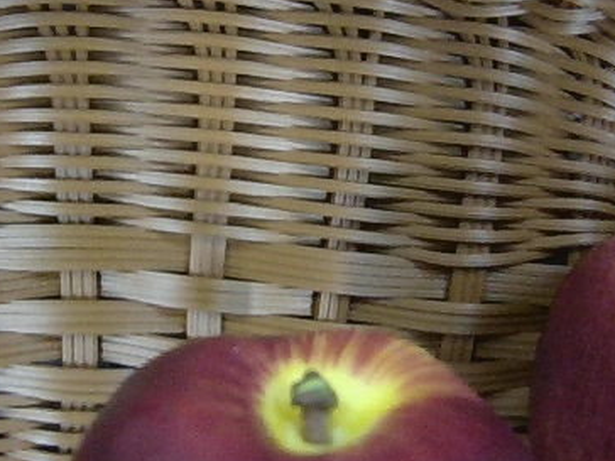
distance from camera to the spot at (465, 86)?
7.9 inches.
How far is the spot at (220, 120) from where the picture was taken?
About 7.4 inches from the camera.
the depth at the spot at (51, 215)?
Roughly 7.2 inches.
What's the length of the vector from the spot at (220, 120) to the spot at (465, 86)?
Estimated: 2.5 inches.
